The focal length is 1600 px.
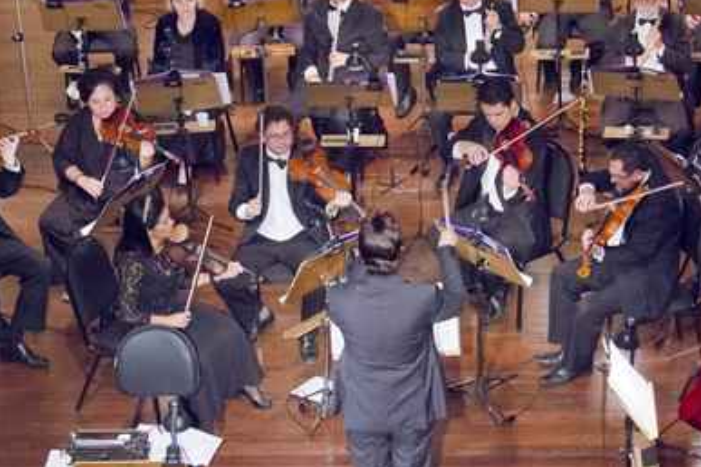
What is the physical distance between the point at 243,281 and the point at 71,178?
1.25m

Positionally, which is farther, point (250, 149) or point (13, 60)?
point (13, 60)

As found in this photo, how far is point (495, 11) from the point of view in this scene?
9.28 metres

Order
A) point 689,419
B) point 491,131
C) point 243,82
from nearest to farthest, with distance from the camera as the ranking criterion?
point 689,419, point 491,131, point 243,82

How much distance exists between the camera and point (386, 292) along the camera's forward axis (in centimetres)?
599

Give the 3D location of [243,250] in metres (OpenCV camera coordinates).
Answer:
(-0.53, 0.09, 8.01)

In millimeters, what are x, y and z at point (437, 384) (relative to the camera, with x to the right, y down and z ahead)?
(336, 585, 6185)

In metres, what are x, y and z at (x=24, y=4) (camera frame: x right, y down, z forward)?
(-2.49, -1.75, 12.31)

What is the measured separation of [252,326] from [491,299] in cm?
123

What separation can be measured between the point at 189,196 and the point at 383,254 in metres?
3.44

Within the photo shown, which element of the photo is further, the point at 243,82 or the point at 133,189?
the point at 243,82

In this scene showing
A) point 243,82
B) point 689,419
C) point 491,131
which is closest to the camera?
point 689,419

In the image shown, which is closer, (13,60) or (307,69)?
(307,69)

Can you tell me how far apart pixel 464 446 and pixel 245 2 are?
311 centimetres

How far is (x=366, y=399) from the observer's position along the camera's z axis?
6.08 m

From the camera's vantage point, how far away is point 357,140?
871 cm

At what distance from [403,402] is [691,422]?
1.59 m

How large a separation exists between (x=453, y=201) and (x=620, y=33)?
135 cm

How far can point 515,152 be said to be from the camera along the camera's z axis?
7.95 meters

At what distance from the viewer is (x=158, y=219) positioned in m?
7.28

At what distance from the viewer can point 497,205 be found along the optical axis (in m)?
8.00

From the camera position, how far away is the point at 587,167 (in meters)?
9.65

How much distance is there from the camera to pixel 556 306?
25.3 feet
